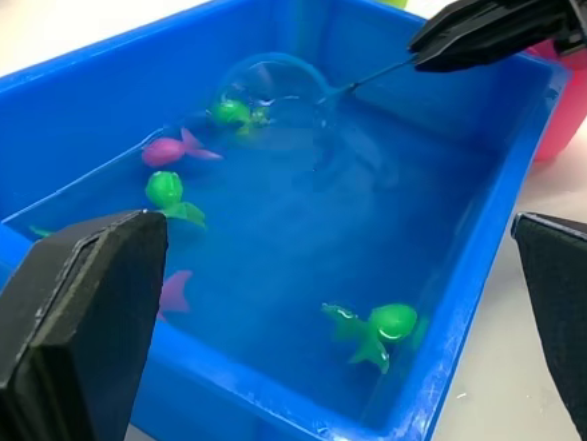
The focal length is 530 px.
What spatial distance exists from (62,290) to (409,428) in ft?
0.286

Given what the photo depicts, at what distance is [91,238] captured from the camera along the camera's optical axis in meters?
0.073

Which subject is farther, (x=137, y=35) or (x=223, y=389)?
(x=137, y=35)

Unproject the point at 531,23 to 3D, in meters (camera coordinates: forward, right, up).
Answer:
(0.255, 0.115, 0.095)

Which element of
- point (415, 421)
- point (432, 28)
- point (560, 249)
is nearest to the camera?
point (560, 249)

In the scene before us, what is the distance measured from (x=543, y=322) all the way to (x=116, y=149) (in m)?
0.222

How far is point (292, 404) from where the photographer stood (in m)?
0.121

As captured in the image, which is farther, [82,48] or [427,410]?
[82,48]

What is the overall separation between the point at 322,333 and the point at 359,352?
0.66 inches

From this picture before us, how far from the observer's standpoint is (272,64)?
1.159 ft

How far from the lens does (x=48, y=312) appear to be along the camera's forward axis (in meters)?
0.061

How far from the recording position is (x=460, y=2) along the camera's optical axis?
28.8 centimetres

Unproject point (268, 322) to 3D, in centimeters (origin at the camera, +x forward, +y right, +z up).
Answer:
(21.6, -1.1, -4.2)

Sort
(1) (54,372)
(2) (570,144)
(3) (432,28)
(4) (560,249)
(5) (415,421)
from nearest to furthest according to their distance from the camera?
(1) (54,372)
(4) (560,249)
(5) (415,421)
(3) (432,28)
(2) (570,144)

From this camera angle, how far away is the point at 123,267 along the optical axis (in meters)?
0.073

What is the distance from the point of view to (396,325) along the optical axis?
0.682 ft

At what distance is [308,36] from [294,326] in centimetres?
21.9

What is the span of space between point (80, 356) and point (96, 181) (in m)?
0.208

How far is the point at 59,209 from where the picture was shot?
0.239 m

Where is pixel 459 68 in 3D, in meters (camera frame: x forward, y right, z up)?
(0.292, 0.091, 0.083)

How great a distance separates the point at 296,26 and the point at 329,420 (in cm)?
29.3

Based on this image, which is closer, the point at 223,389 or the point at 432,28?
the point at 223,389

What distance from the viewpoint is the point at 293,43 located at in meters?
0.359
